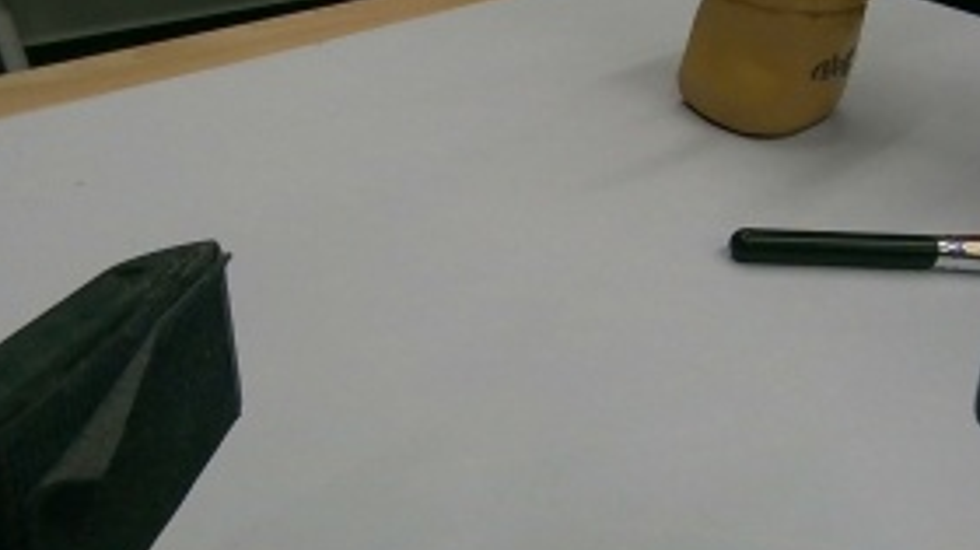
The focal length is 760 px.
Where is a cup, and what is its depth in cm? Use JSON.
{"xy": [778, 22], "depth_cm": 32.3}
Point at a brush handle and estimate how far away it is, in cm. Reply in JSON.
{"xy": [876, 250], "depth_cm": 27.4}
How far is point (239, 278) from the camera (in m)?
0.253
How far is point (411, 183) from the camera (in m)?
0.307
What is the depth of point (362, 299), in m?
0.249
